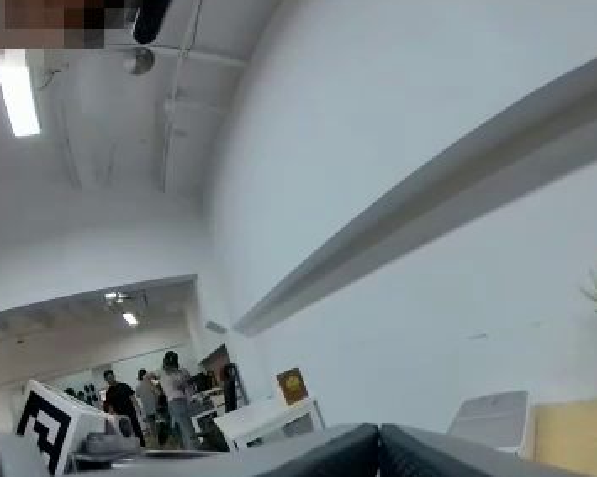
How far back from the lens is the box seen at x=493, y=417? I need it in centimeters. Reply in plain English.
The distance between the lens and the box seen at x=493, y=417 is 38.9 cm.

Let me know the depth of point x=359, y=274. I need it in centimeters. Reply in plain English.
As far as I can tell, point x=359, y=274 is 114.0 cm from the camera.

